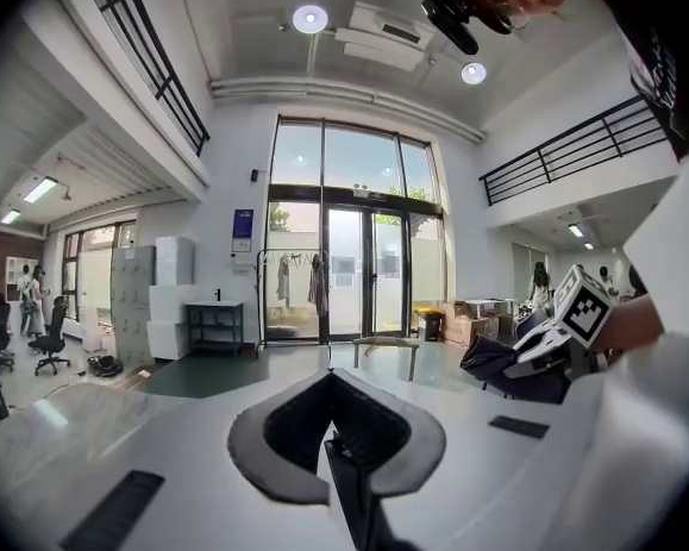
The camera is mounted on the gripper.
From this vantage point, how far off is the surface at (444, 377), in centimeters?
167.5 centimeters
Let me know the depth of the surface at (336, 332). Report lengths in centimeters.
288.5 centimeters
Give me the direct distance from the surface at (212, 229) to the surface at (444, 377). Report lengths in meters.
3.562 meters
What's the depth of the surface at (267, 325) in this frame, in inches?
101.7 inches
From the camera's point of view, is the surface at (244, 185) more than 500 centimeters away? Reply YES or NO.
NO
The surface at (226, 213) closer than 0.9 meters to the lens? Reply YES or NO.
NO
